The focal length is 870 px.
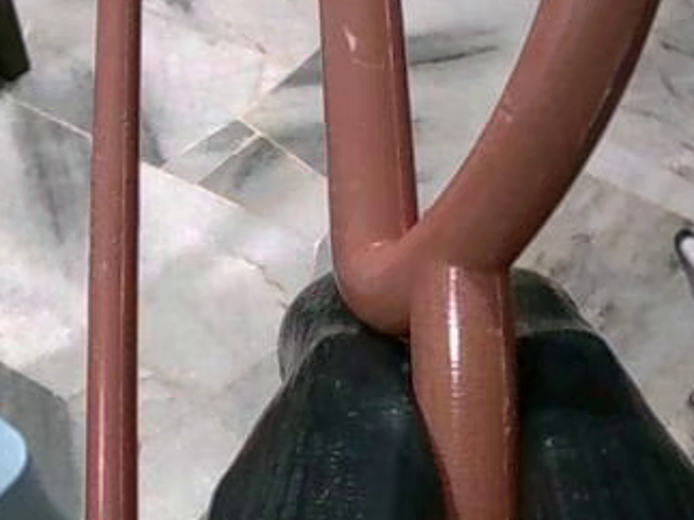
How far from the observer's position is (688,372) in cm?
93.2

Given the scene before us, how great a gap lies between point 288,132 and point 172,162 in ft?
0.508

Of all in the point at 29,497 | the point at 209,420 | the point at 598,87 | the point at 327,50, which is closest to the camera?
the point at 598,87

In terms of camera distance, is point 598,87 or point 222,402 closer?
point 598,87

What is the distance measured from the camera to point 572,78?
0.061 metres

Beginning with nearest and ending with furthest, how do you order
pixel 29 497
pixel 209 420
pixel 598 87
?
pixel 598 87 → pixel 29 497 → pixel 209 420

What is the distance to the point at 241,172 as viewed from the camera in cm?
107.4

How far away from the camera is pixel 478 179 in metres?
0.066

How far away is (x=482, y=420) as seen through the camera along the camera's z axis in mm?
64

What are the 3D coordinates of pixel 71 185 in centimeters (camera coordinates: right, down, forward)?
(-32.1, -8.6, 103.5)

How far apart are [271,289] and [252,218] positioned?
0.107 m

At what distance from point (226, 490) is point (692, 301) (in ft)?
3.350

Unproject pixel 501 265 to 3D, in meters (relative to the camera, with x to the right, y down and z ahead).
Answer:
(0.012, 0.000, 0.069)

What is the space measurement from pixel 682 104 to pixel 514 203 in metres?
1.290

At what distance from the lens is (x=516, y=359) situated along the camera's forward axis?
2.69 inches

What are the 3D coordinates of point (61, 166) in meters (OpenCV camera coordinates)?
(-0.339, -0.111, 1.054)

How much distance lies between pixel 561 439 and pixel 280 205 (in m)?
0.990

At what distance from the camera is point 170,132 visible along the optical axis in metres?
1.111

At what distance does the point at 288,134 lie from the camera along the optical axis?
112.8 cm

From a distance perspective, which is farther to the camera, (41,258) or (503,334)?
(41,258)

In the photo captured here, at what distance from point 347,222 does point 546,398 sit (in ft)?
0.079

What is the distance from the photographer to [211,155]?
1.089 meters

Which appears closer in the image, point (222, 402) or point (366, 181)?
point (366, 181)
